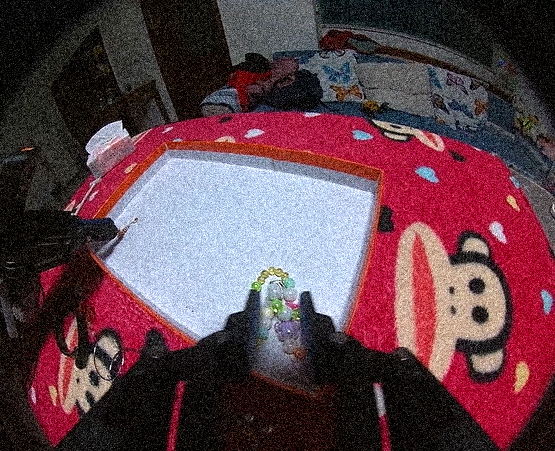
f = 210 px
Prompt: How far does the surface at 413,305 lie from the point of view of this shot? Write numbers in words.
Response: One hundred thirty millimetres

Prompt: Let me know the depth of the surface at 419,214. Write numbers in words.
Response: One hundred seventy-three millimetres

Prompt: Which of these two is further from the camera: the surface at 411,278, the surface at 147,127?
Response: The surface at 147,127

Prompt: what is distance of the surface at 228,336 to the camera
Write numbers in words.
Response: Seventy-eight millimetres

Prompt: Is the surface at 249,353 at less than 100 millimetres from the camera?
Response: Yes

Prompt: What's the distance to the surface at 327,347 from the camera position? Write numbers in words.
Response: Seventy-six millimetres

